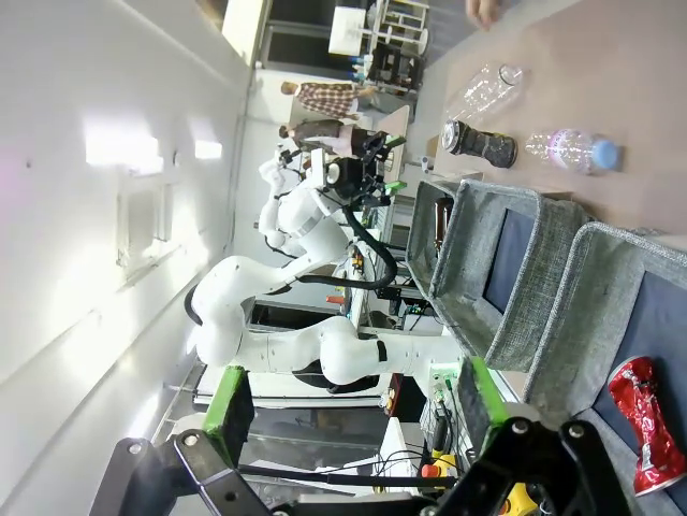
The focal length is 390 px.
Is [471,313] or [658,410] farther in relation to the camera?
[471,313]

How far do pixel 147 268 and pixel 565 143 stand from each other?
11.486ft

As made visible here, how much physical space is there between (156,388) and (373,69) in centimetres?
443.1

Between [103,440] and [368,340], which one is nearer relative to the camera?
[368,340]

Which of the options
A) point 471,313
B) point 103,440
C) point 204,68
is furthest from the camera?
point 204,68

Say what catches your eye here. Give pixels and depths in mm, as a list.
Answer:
- red can (644,425): 233 mm
- basket (585,285): 339 mm
- black can (480,143): 611 mm

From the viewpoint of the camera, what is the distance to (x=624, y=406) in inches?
10.52

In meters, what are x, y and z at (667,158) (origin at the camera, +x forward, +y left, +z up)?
(0.282, -0.324, 0.108)

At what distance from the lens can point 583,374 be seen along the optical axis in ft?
1.194

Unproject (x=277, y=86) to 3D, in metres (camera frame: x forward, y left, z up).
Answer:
(5.582, 1.043, 2.799)

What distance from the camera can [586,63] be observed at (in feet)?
1.336

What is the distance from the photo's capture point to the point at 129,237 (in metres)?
2.785

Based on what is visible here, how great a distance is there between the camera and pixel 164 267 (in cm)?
357.4

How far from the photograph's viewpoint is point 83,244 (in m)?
2.168

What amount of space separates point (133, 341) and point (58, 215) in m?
1.493

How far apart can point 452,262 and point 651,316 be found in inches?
16.30

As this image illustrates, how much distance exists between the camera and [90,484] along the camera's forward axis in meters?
2.149

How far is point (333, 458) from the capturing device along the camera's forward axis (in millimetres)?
3227
